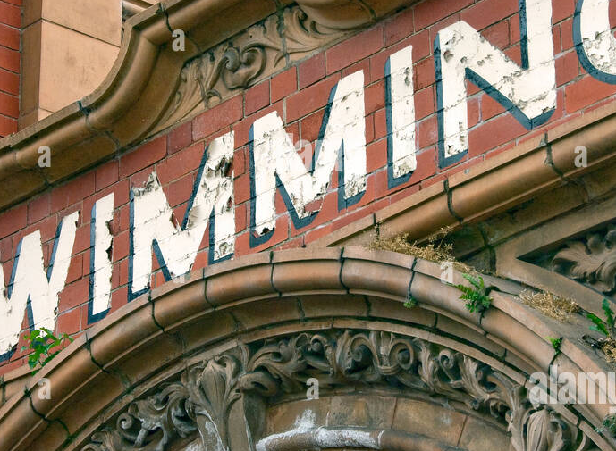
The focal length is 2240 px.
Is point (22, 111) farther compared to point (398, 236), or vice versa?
point (22, 111)

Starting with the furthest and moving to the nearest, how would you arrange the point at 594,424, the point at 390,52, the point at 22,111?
the point at 22,111
the point at 390,52
the point at 594,424

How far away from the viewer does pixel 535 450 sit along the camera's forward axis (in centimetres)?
917

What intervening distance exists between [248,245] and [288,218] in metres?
0.30

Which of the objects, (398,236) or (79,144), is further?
(79,144)

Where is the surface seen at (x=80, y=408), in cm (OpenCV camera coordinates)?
(-119, 95, 1166)

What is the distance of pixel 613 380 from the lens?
8825 millimetres

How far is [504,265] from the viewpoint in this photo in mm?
9891

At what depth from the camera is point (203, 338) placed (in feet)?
36.4

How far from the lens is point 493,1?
10.3 m

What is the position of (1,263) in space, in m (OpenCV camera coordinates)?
(-1.75, 0.22, 12.77)

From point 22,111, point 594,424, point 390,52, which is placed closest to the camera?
point 594,424

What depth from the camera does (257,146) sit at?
11.4 metres

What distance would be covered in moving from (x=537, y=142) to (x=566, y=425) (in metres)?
1.30

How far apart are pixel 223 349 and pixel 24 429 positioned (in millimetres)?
1383

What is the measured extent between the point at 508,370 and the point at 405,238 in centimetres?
98

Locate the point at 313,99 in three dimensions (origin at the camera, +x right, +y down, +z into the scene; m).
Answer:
(0.03, -0.63, 11.14)

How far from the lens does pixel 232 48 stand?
1175cm

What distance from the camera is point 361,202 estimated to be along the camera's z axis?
10.7 m

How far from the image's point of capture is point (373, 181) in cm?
1065

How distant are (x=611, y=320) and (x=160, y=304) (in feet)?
8.69

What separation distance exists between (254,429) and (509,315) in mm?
1936

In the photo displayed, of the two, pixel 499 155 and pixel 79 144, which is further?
pixel 79 144
